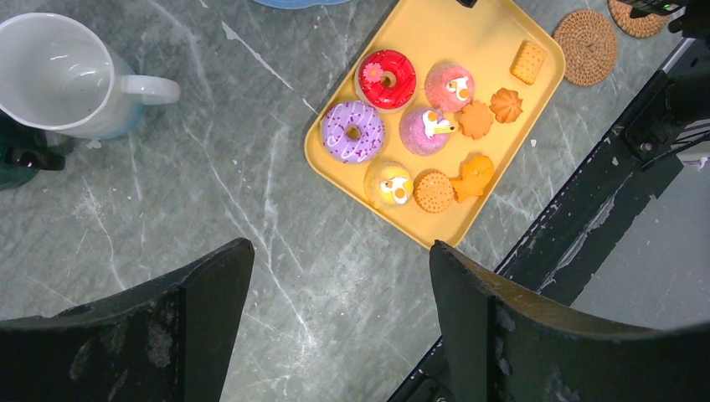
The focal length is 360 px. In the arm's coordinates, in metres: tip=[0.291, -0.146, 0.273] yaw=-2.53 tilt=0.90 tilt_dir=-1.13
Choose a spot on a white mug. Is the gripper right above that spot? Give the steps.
White mug: at (59, 75)
Going straight down, the gripper lands at: (300, 217)
Error right in the image ≈ -0.225 m
Error up in the image ≈ 0.133 m
Image right, in the arm's axes = (cos(yaw), sin(yaw)) = (cos(-2.53), sin(-2.53)) = (-0.819, -0.574)
Image up, in the arm's axes = (-sin(yaw), cos(yaw)) = (0.574, -0.819)
Move = error right × image right + error up × image up = -0.225 × (-0.819, -0.574) + 0.133 × (0.574, -0.819) = (0.261, 0.020) m
New position = tip + move = (0.291, -0.146) + (0.261, 0.020) = (0.552, -0.126) m
Length of the move = √(0.261² + 0.020²) = 0.262 m
Lined up (within 0.02 m)? 0.262 ≥ 0.02, so no
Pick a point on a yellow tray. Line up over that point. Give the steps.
Yellow tray: at (444, 42)
Going straight down, the gripper lands at: (300, 217)
Error right in the image ≈ 0.167 m
Error up in the image ≈ 0.210 m
Image right, in the arm's axes = (cos(yaw), sin(yaw)) = (cos(-2.53), sin(-2.53)) = (-0.819, -0.574)
Image up, in the arm's axes = (-sin(yaw), cos(yaw)) = (0.574, -0.819)
Move = error right × image right + error up × image up = 0.167 × (-0.819, -0.574) + 0.210 × (0.574, -0.819) = (-0.016, -0.268) m
New position = tip + move = (0.291, -0.146) + (-0.016, -0.268) = (0.275, -0.414) m
Length of the move = √((-0.016)² + (-0.268)²) = 0.268 m
Already lined up (within 0.02 m)? 0.268 ≥ 0.02, so no
